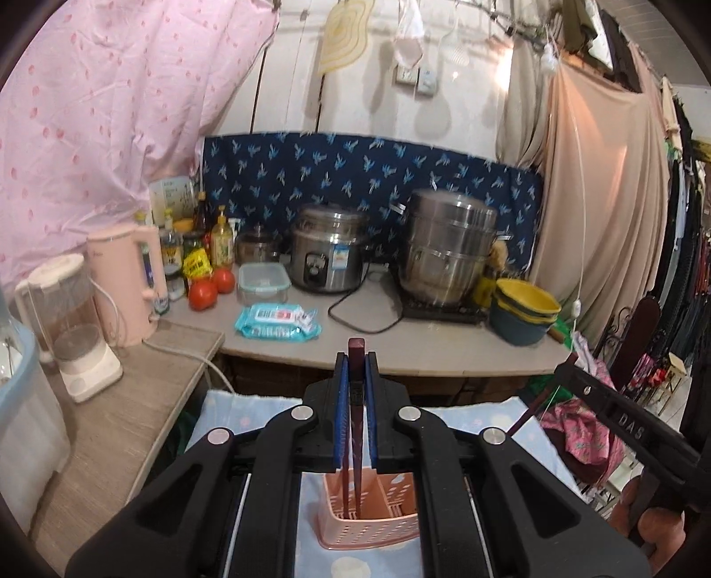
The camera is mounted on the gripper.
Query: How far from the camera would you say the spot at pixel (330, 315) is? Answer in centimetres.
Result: 75.3 centimetres
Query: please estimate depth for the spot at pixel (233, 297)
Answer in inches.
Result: 29.9 inches
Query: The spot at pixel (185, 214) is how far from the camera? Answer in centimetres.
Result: 89.2 centimetres
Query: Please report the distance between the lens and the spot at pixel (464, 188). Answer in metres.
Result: 0.993 metres
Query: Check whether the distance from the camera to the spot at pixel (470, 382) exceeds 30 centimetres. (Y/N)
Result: Y
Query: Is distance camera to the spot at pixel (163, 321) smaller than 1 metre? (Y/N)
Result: Y
